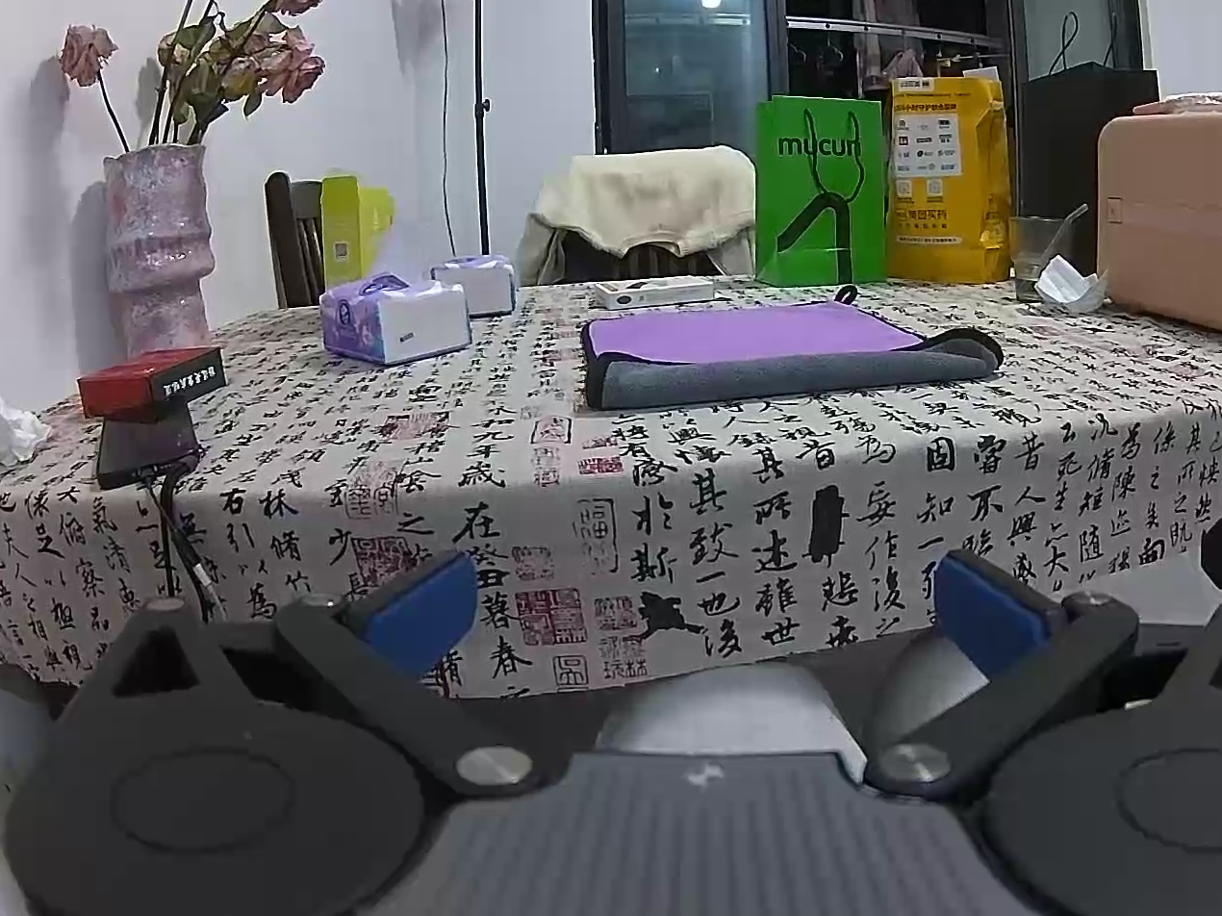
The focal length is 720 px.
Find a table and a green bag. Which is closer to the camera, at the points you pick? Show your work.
Table: at (807, 497), depth: about 36.6 cm
Green bag: at (820, 190), depth: about 98.0 cm
Depths: 36.6 < 98.0
Closer to the camera: table
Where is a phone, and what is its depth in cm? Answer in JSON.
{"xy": [147, 445], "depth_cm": 35.4}
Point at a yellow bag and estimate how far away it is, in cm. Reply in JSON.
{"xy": [948, 177], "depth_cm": 98.0}
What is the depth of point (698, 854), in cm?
4.8
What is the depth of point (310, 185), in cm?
116.9
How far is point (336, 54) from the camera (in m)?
1.336
